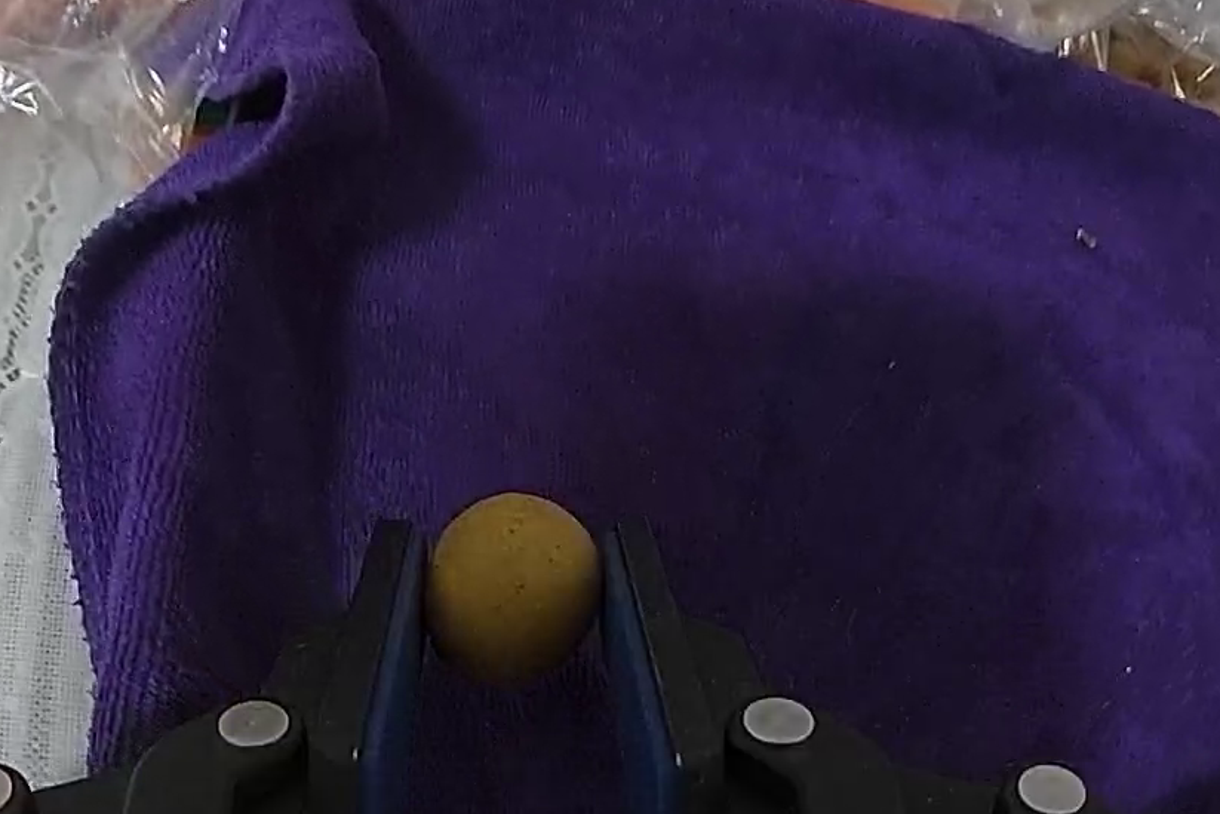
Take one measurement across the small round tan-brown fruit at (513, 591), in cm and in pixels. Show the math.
True size ≈ 2.4 cm
Opposite edges: (503, 682), (524, 494)
Size in pixels = √((524 - 503)² + (682 - 494)²) = 189 px
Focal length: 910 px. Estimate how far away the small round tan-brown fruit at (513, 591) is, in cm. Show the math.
Depth = focal length · true size / size in pixels = 910 · 2.4 / 189 = 11.6 cm
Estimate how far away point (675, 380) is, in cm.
16.8
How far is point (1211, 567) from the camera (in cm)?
16.2
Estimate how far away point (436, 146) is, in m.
0.189
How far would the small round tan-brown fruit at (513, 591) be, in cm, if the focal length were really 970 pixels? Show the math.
Depth = focal length · true size / size in pixels = 970 · 2.4 / 189 = 12.3 cm
